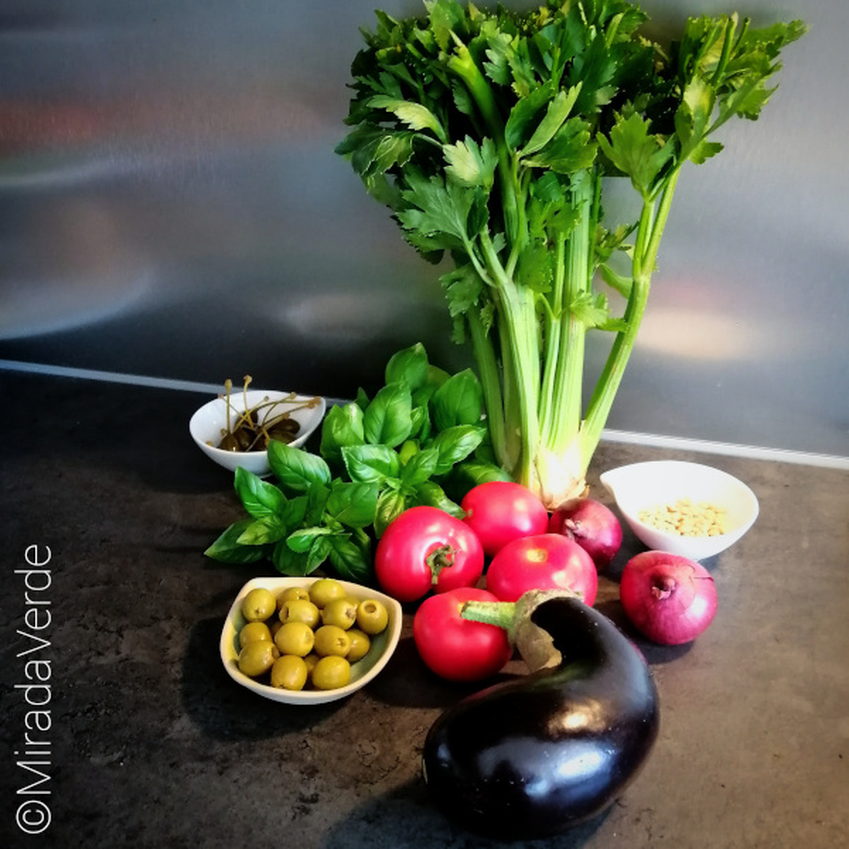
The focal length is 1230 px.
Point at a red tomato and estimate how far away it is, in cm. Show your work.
Position in the image: (542, 568)
Edges: (487, 570), (595, 568)
Span in the image = √((595 - 487)² + (570 - 568)²) = 108 px
Actual span ≈ 7.2 cm
Distance from the camera = focal length · actual span / span in the image = 1230 · 7.2 / 108 = 82.0 cm
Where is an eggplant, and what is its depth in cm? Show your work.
Position in the image: (546, 735)
Edges: (456, 819), (637, 650)
Span in the image = √((637 - 456)² + (819 - 650)²) = 248 px
Actual span ≈ 14.0 cm
Distance from the camera = focal length · actual span / span in the image = 1230 · 14.0 / 248 = 69.4 cm
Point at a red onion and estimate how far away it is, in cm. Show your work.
Position in the image: (668, 597)
Edges: (626, 565), (706, 626)
Span in the image = √((706 - 626)² + (626 - 565)²) = 101 px
Actual span ≈ 6.7 cm
Distance from the camera = focal length · actual span / span in the image = 1230 · 6.7 / 101 = 81.6 cm
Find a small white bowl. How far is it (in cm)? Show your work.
Position in the image: (357, 668)
Edges: (221, 644), (396, 643)
Span in the image = √((396 - 221)² + (644 - 643)²) = 175 px
Actual span ≈ 11.4 cm
Distance from the camera = focal length · actual span / span in the image = 1230 · 11.4 / 175 = 80.1 cm
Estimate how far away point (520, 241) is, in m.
0.88
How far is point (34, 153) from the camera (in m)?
1.13
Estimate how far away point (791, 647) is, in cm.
83.8
